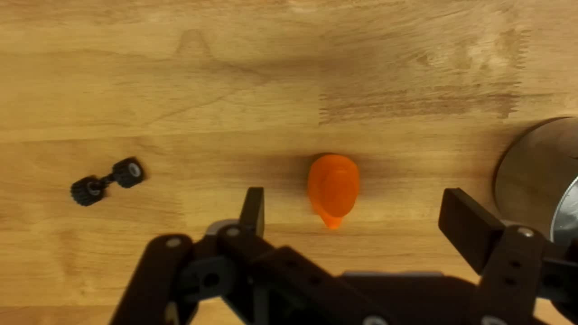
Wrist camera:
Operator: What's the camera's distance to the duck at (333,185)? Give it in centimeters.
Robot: From the lens, the duck at (333,185) is about 22.5 cm away.
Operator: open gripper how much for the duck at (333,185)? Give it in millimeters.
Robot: The duck at (333,185) has a width of 37 mm.
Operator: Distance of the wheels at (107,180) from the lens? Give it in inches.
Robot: The range from the camera to the wheels at (107,180) is 9.8 in.
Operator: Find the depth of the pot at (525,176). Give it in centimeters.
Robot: The camera is separated from the pot at (525,176) by 21.2 cm.
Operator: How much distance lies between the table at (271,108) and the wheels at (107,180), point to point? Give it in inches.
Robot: The wheels at (107,180) lies at a distance from the table at (271,108) of about 5.3 in.
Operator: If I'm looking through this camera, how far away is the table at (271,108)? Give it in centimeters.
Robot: The camera is separated from the table at (271,108) by 23.7 cm.
